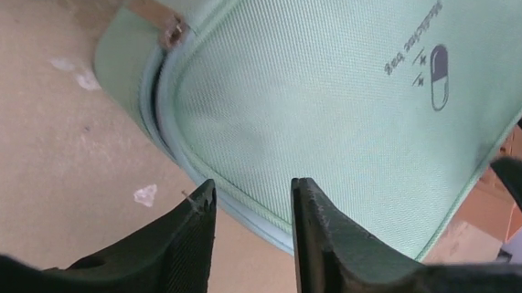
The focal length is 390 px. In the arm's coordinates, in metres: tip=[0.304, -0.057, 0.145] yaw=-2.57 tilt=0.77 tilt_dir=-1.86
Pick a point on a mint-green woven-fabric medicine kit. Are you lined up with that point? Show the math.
Mint-green woven-fabric medicine kit: at (334, 54)
Where the gripper would land if it went straight down: (212, 149)
Error right in the image: about 0.068 m
Error up in the image: about 0.036 m
Image right, in the arm's axes = (cos(yaw), sin(yaw)) = (cos(-2.57), sin(-2.57)) = (-0.841, -0.541)
Image up, in the arm's axes = (-sin(yaw), cos(yaw)) = (0.541, -0.841)
Move = error right * image right + error up * image up = 0.068 * (-0.841, -0.541) + 0.036 * (0.541, -0.841) = (-0.038, -0.067) m
Target = tip + move = (0.304, -0.057) + (-0.038, -0.067) = (0.266, -0.124) m
Distance to move = sqrt((-0.038)^2 + (-0.067)^2) = 0.077 m
Lined up (within 0.02 m)? 0.077 >= 0.02, so no
